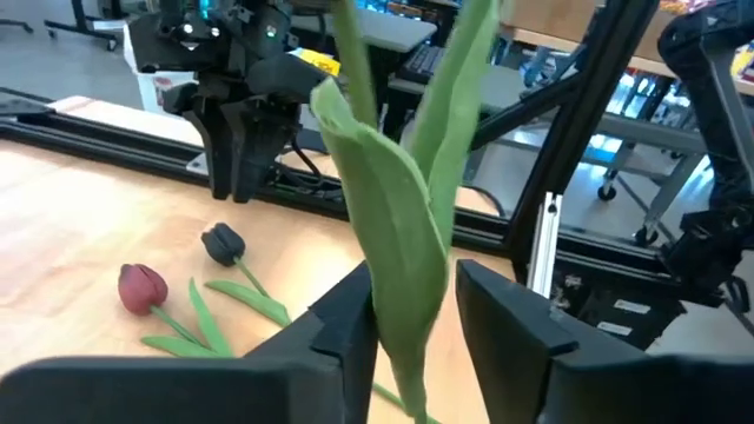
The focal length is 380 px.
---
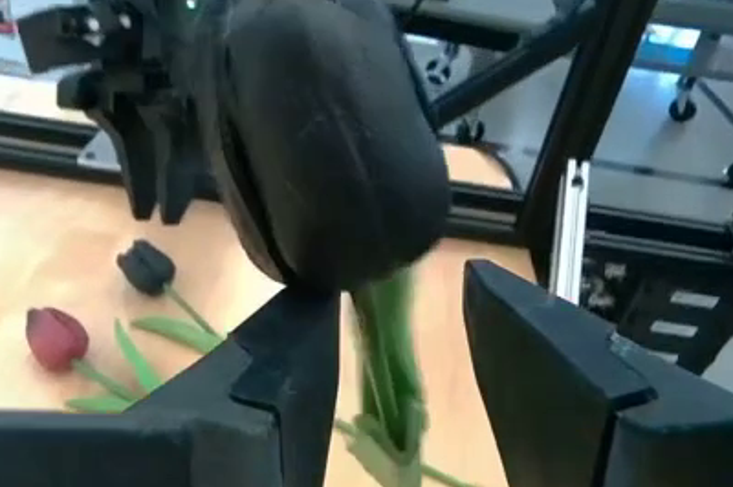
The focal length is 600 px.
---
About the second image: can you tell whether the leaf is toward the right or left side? Left.
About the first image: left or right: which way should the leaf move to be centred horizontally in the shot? Right.
